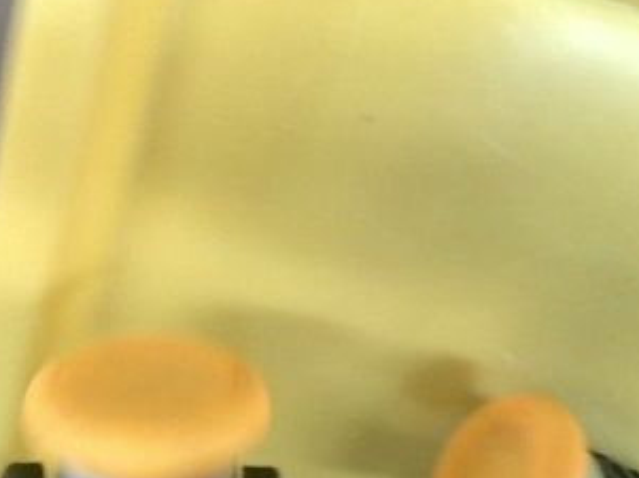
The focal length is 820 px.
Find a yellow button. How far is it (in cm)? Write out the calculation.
Location: (147, 402)
Endpoints: (22, 415), (268, 415)
Size in the image = 268 - 22 = 246 px
Physical size ≈ 4.2 cm
Distance = focal length × physical size / size in the image = 820 × 4.2 / 246 = 14.0 cm
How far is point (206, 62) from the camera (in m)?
0.178
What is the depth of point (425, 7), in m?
0.176
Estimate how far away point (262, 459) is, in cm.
20.5
